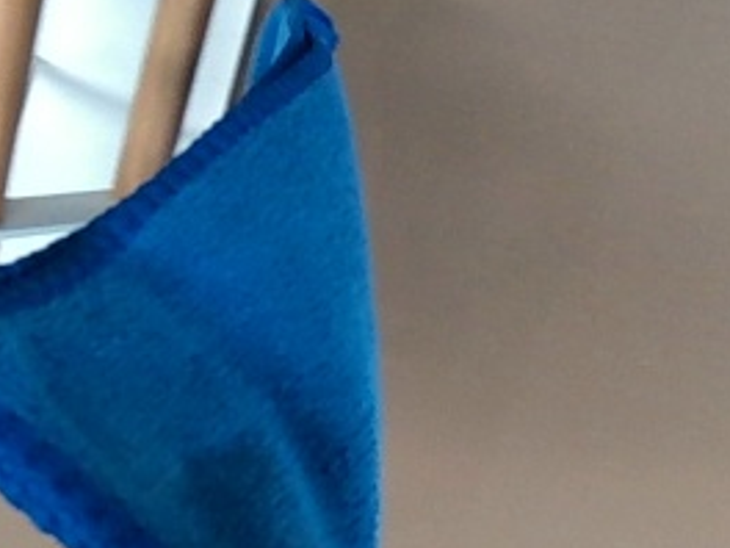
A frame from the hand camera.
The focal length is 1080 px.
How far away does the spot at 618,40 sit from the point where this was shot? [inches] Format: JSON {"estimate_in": 16.7}
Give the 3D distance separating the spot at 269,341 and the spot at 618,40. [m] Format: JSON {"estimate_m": 0.303}
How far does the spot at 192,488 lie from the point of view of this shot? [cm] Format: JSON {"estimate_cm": 14.4}
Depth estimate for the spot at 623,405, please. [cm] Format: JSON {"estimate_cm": 51.3}
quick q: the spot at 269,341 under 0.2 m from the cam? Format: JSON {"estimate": true}
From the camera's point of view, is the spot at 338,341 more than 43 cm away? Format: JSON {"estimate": false}
